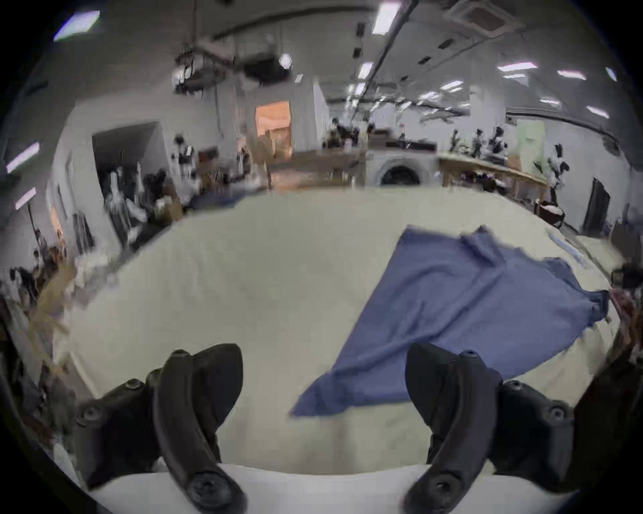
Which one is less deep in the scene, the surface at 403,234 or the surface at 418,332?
surface at 418,332
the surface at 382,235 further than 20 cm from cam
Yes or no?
Yes.
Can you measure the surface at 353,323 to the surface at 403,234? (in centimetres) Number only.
27.8
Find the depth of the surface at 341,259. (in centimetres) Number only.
43.4
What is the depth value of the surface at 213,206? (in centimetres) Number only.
87.1
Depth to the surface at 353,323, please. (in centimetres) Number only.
28.6
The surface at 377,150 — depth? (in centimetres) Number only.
122.6
